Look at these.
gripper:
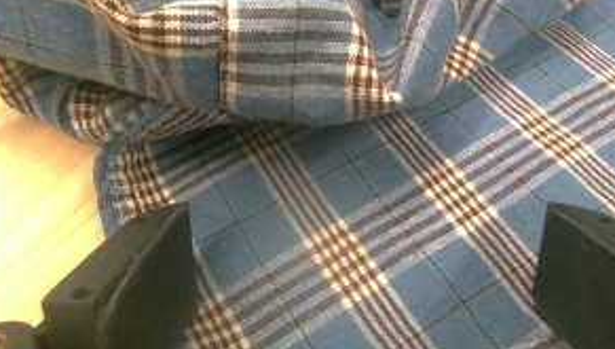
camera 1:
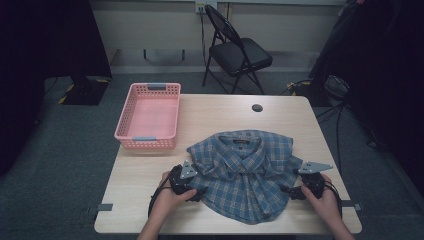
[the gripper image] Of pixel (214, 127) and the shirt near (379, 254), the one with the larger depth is pixel (214, 127).
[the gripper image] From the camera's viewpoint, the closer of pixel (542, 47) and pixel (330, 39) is pixel (330, 39).
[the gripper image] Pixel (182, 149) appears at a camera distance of 0.123 m.
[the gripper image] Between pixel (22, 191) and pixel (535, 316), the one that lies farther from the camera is pixel (22, 191).
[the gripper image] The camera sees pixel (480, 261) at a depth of 0.104 m.
